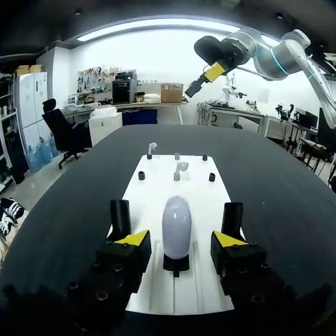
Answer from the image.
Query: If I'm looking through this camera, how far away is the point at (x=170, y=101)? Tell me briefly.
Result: The estimated depth of the point at (x=170, y=101) from the camera is 228cm.
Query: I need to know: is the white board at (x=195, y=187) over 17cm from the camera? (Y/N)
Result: Y
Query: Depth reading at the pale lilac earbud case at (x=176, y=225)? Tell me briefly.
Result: The camera sees the pale lilac earbud case at (x=176, y=225) at a depth of 10cm.
